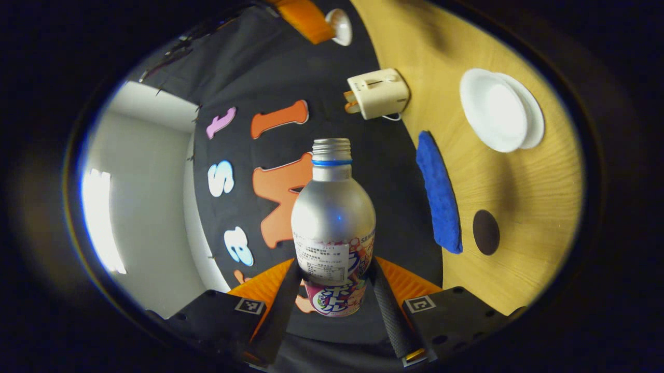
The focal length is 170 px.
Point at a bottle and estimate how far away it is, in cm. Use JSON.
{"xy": [332, 223], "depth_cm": 9.7}
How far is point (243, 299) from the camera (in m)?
0.06
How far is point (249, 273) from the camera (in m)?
0.71
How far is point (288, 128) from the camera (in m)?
0.64
